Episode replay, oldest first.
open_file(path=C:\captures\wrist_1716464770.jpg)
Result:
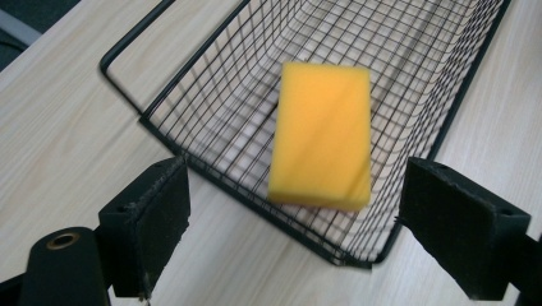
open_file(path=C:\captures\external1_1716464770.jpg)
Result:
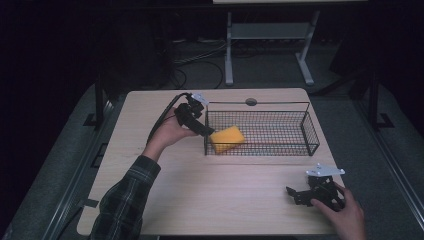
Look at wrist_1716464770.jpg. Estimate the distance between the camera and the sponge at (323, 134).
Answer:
The estimated depth of the sponge at (323, 134) from the camera is 201 millimetres.
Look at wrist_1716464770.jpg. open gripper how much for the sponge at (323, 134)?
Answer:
Measured across, the sponge at (323, 134) comes to 68 millimetres.
